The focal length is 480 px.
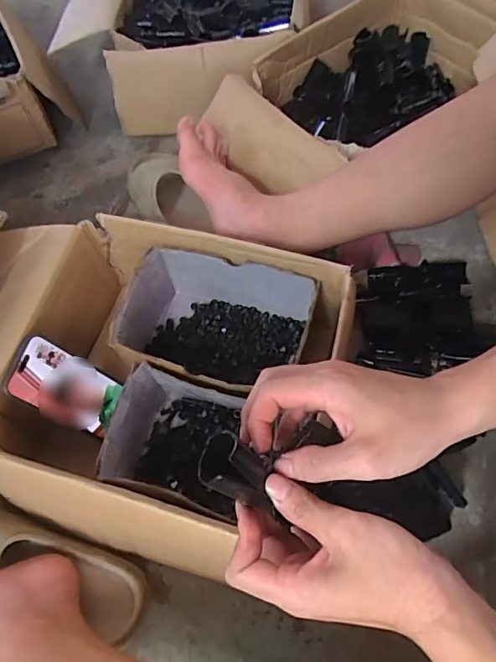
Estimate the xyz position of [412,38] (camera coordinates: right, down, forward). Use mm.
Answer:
(274, -486, 799)

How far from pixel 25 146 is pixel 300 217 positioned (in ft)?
1.781

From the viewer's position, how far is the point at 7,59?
0.813 metres

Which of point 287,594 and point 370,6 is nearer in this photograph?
point 287,594

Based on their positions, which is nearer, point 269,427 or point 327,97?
point 269,427

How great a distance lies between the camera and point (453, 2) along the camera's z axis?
0.779 meters

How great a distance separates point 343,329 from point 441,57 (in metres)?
0.591

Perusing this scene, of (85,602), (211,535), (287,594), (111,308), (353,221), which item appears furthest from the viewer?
(111,308)

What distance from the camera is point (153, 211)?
0.674m

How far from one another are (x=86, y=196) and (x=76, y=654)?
0.648 metres

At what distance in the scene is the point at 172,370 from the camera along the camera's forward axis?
51.0 centimetres

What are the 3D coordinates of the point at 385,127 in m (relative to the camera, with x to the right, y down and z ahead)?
(0.202, -0.298, 0.703)

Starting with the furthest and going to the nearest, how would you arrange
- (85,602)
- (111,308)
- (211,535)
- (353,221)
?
(111,308)
(353,221)
(85,602)
(211,535)

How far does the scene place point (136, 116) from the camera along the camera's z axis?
0.814 meters

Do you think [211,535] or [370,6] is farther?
[370,6]

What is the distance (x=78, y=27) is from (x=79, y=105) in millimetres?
141

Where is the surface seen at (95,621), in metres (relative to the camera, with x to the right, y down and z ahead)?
(-0.147, 0.280, 0.463)

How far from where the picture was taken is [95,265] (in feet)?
1.997

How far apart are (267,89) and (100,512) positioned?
0.700 m

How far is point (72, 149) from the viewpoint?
0.849 metres

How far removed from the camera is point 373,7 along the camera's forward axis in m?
0.761

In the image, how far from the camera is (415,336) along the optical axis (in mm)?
607
